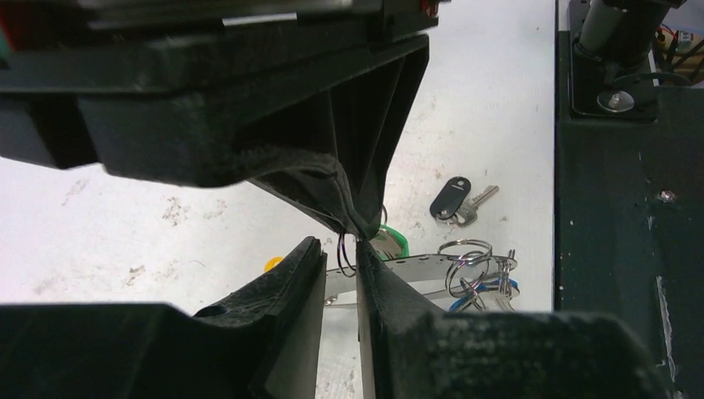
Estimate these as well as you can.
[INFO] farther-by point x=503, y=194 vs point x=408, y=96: 7 inches
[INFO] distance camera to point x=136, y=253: 14 inches
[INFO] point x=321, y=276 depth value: 5 inches
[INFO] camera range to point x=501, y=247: 11 inches
